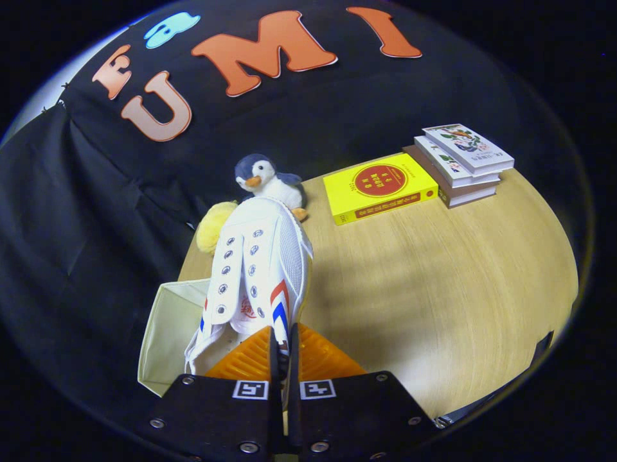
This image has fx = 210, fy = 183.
Judging by depth only, is the white canvas shoe located at x=258, y=269 nearer to the viewer than the spot at pixel x=182, y=171? (Y/N)
Answer:
Y
Judging by depth only, is the wooden tabletop located at x=431, y=282 nearer to the viewer than the spot at pixel x=132, y=316? (Y/N)
Answer:
Y
Judging by depth only, is the cream storage box located at x=168, y=333 nearer to the viewer than the plush penguin located at x=269, y=181? (Y/N)
Answer:
Y
Judging by depth only, is the spot at pixel x=291, y=267 nearer to the viewer than the yellow book located at x=380, y=187? (Y/N)
Answer:
Y
